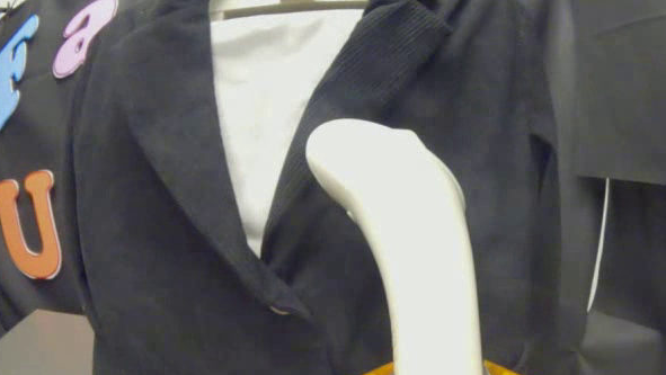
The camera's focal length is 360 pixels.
As for the surface at <370, 51> and the surface at <632, 28>, the farther away is the surface at <632, 28>.
The estimated depth of the jacket at pixel <187, 260> from the camera is twenty-three centimetres.
The camera sees the white garment at pixel <267, 115> at a depth of twenty-four centimetres.
